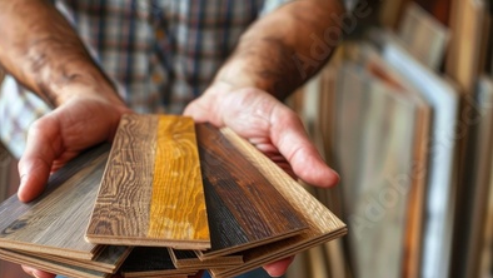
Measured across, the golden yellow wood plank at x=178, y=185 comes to 3.6 cm.
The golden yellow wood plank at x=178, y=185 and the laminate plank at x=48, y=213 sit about 10.2 cm from each other.
